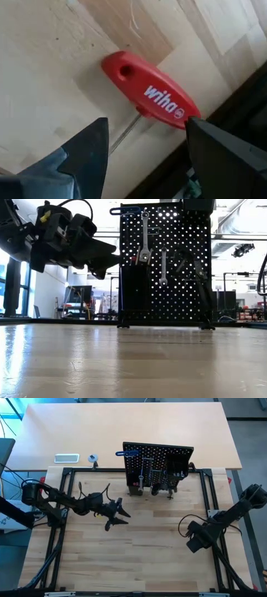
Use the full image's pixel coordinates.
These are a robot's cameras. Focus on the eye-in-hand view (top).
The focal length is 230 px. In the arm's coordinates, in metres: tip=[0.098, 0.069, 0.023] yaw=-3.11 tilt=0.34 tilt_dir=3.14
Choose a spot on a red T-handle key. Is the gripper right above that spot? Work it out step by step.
Red T-handle key: at (151, 93)
Spot straight below the gripper: (131, 104)
Error right in the image ≈ 0.010 m
Error up in the image ≈ 0.007 m
Image right, in the arm's axes = (cos(yaw), sin(yaw)) = (cos(-3.11), sin(-3.11)) = (-1.000, -0.032)
Image up, in the arm's axes = (-sin(yaw), cos(yaw)) = (0.032, -1.000)
Move = error right · image right + error up · image up = 0.010 · (-1.000, -0.032) + 0.007 · (0.032, -1.000) = (-0.010, -0.007) m
Goal = tip + move = (0.098, 0.069) + (-0.010, -0.007) = (0.088, 0.062) m
Distance to move = √((-0.010)² + (-0.007)²) = 0.012 m
Lined up (within 0.02 m)? 0.012 < 0.02, so yes
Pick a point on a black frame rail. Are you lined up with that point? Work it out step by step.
Black frame rail: at (265, 76)
Spot straight below the gripper: (131, 104)
Error right in the image ≈ 0.102 m
Error up in the image ≈ 0.006 m
Image right, in the arm's axes = (cos(yaw), sin(yaw)) = (cos(-3.11), sin(-3.11)) = (-1.000, -0.032)
Image up, in the arm's axes = (-sin(yaw), cos(yaw)) = (0.032, -1.000)
Move = error right · image right + error up · image up = 0.102 · (-1.000, -0.032) + 0.006 · (0.032, -1.000) = (-0.102, -0.009) m
Goal = tip + move = (0.098, 0.069) + (-0.102, -0.009) = (-0.004, 0.060) m
Distance to move = √((-0.102)² + (-0.009)²) = 0.102 m
Lined up (within 0.02 m)? 0.102 ≥ 0.02, so no
